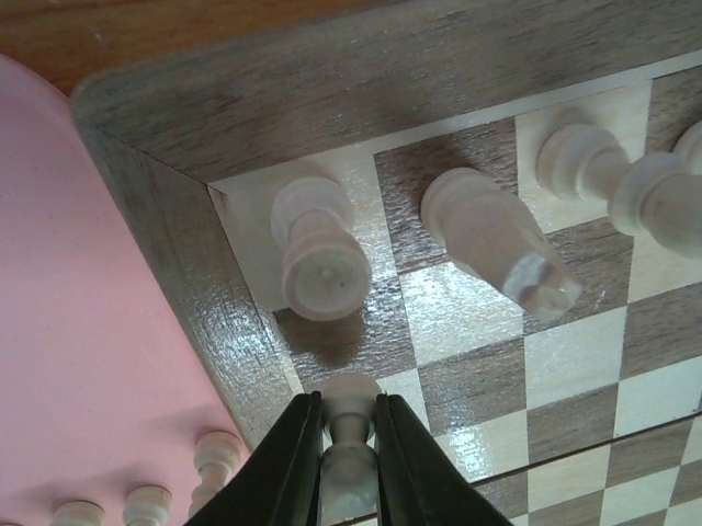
The picture puts the cream pawn at (351, 433) at a depth of 8.5 cm.
The estimated depth of the board at (165, 132) from the camera is 7.8 cm.
The camera depth at the corner rook at (318, 258) is 6.2 cm.
The camera depth at the spot at (572, 374) is 12.8 cm.
Measured from the camera, the spot at (137, 241) is 8.8 cm away.
The board at (165, 132) and the spot at (169, 248) sit about 2.4 cm from each other.
